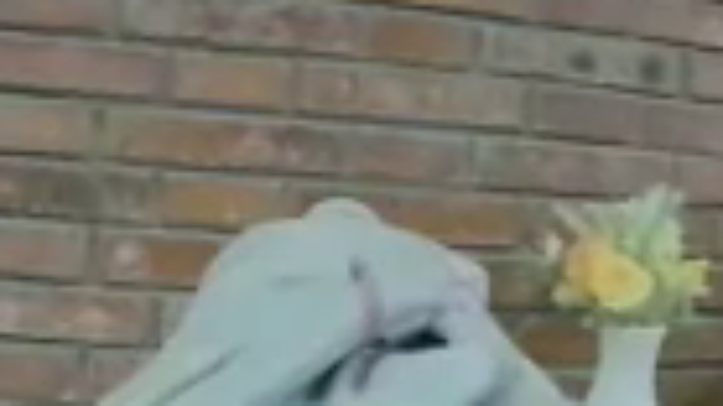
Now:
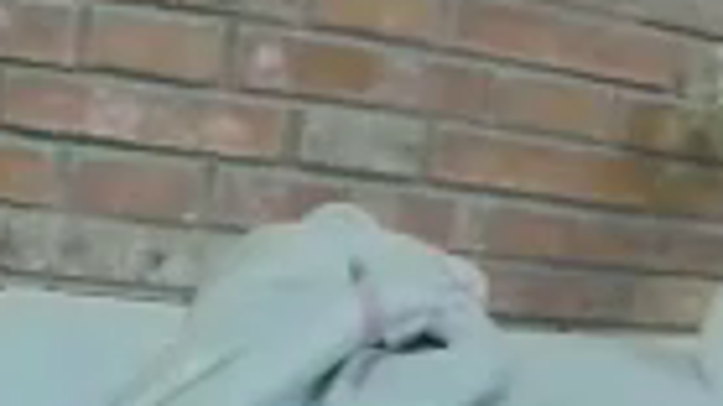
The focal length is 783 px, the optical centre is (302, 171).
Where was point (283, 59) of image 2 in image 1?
[140, 255]
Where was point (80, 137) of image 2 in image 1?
out of view
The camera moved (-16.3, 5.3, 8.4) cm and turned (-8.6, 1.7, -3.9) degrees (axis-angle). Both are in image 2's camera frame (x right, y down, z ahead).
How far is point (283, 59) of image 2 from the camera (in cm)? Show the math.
Match in image 1: (140, 255)
Lens distortion: small
Corrected for the turn = (140, 255) rotated by (8.6, -1.7, 3.9) degrees = (115, 125)
Parallax in x = 115 - 283 = -168 px
Pixels from centre = 115 - 302 = -187 px
Depth = (focal length * move right - pixels from centre * move ahead) / parallax = (783 * (-16.3) - (-187) * 8.4) / (-168) = (-12762.9 - (-1570.8)) / (-168) = -11192.1 / (-168) = 66.6 cm
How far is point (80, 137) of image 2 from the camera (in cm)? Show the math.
Match in image 1: out of view, so can't triangulate
Depth by eye ~ 63.6 cm
